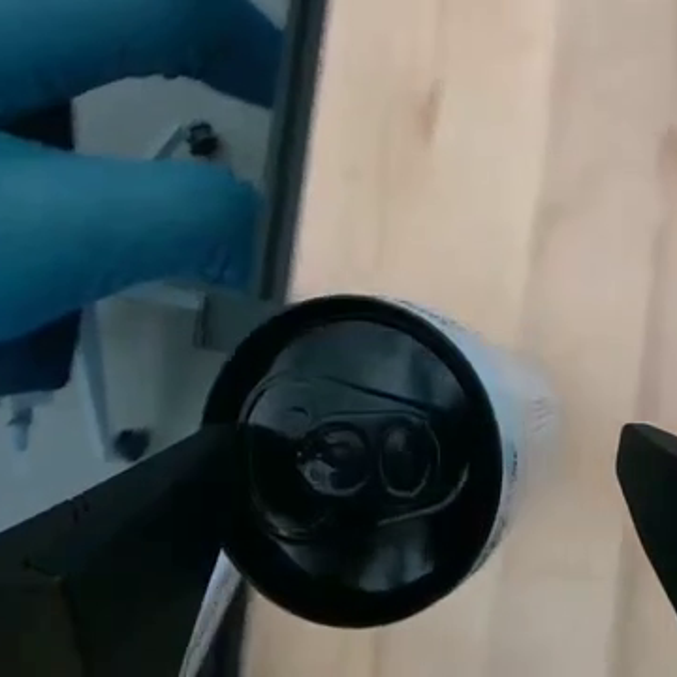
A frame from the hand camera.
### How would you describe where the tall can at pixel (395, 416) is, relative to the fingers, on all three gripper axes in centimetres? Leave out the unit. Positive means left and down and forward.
(+0.7, -0.9, -0.6)

